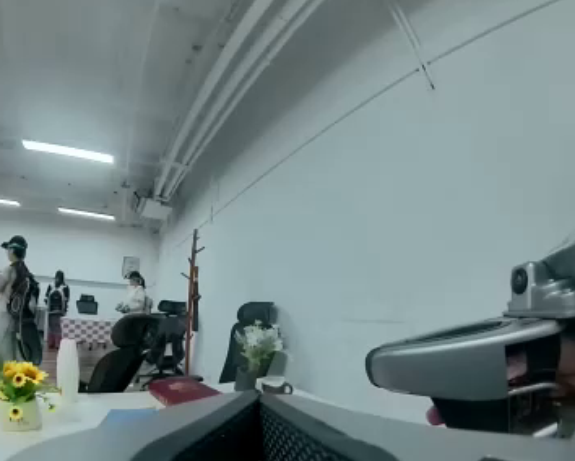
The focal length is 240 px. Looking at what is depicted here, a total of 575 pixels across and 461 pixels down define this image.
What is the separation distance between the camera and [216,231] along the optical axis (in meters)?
2.673

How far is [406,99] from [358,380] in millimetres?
1306

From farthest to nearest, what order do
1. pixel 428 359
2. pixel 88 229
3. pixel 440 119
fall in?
pixel 88 229 → pixel 440 119 → pixel 428 359

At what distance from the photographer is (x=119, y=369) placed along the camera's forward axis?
75.4 centimetres

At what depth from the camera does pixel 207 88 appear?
1786 mm

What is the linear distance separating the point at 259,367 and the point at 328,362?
1.366 ft

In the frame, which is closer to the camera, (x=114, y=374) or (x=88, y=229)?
(x=114, y=374)

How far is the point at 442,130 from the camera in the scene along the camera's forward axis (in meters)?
0.898

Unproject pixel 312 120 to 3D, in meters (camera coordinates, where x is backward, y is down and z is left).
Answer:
(-1.613, -0.741, -0.175)

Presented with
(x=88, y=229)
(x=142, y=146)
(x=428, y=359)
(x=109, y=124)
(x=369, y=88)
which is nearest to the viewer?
(x=428, y=359)

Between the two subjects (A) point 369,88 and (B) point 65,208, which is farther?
(B) point 65,208

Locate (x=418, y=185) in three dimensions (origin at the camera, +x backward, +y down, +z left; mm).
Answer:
(-956, -191, -533)

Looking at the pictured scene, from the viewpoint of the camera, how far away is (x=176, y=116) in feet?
10.614

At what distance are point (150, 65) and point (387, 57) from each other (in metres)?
2.661

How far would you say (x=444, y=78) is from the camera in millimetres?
904

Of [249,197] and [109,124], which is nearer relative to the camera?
[249,197]

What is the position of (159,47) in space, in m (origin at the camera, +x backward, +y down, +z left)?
(-2.233, -2.088, 1.345)

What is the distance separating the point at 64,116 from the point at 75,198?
9.631 ft

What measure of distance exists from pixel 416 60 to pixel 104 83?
11.157 ft

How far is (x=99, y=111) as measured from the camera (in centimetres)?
282.8

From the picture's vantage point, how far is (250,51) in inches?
58.02

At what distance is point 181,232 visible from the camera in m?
4.130

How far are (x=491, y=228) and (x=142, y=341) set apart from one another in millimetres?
1399
